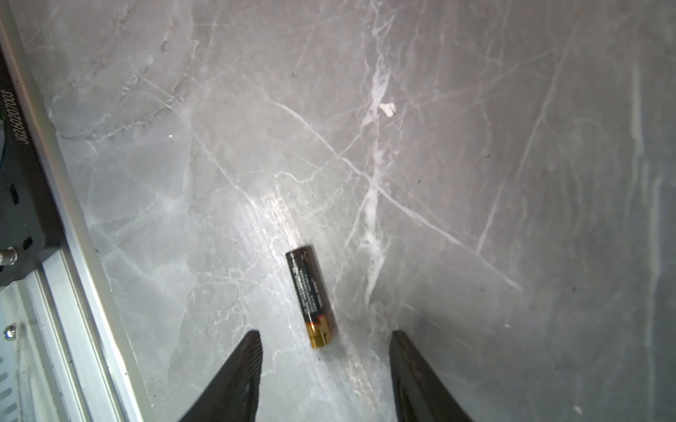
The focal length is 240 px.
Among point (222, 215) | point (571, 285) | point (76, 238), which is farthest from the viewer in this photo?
point (76, 238)

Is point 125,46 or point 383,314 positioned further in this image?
point 125,46

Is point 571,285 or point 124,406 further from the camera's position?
point 124,406

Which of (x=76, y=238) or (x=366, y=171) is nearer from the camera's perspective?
(x=366, y=171)

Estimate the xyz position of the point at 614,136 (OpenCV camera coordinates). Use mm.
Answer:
(106, -27, 96)

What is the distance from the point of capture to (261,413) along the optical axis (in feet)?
0.42

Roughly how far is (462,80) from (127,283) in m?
0.21

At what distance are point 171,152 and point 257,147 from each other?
58 mm

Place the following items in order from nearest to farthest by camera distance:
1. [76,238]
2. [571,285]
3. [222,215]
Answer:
[571,285], [222,215], [76,238]

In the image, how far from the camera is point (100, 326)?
0.16 meters

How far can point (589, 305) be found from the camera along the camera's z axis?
0.10 m

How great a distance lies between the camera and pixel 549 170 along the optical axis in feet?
0.33

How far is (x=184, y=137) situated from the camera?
13.9 centimetres

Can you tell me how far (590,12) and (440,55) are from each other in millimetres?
55

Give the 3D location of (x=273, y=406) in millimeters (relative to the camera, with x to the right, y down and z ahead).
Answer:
(-33, 94, 126)

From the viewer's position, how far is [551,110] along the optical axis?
10.0cm

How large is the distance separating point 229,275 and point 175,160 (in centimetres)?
7.2

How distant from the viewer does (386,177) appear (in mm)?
114

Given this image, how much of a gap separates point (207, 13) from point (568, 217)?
204 millimetres

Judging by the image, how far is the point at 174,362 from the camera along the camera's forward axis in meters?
0.14

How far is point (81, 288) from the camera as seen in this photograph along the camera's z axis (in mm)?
162

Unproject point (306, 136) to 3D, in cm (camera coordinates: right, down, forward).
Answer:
(-1.6, -3.6, 12.3)

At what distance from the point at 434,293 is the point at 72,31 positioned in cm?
28.0
